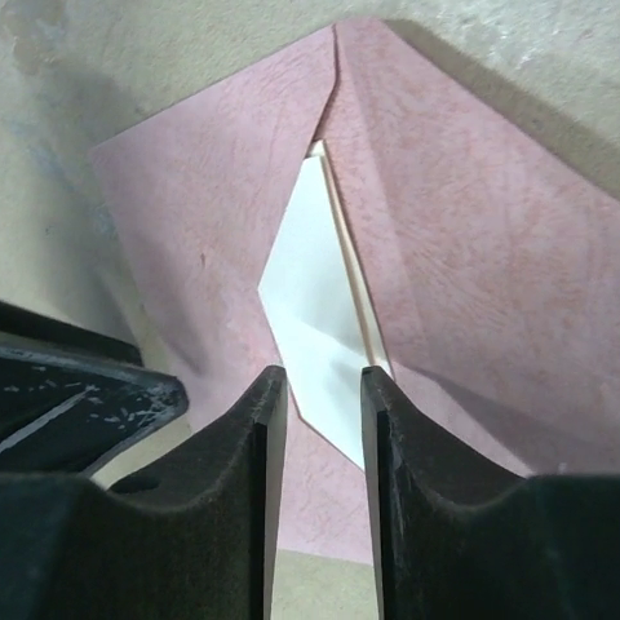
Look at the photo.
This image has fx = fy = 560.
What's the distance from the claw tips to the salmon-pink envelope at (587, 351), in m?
0.067 m.
